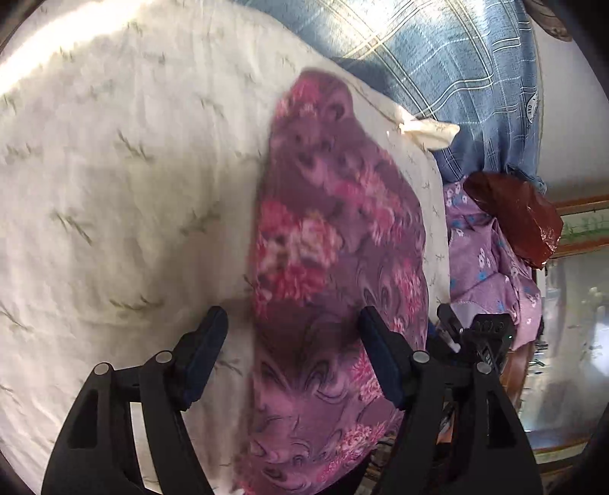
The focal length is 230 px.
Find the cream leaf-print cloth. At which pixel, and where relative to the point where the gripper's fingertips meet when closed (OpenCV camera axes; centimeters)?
[114, 171], offset (-7.9, -6.9, -5.4)

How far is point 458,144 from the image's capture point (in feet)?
1.17

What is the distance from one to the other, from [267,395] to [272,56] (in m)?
0.24

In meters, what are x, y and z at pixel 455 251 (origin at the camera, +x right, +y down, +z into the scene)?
(0.316, 0.003, 0.380)

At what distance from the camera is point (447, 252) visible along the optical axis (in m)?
0.38

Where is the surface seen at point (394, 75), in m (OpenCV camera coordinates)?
(0.150, -0.260, 0.254)

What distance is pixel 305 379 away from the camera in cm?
10.3

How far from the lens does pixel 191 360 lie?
71 mm

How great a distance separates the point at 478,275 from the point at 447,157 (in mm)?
255

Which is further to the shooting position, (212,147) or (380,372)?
(212,147)

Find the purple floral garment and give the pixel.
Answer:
[335, 267]

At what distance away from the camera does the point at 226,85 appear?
0.399 feet

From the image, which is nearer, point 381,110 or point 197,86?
point 197,86

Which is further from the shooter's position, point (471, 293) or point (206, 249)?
point (471, 293)

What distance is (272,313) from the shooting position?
106 mm

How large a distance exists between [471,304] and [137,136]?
512 millimetres

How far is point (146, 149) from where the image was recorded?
89mm

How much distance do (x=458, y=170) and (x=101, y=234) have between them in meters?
0.61

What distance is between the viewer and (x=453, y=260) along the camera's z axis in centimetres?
37.6
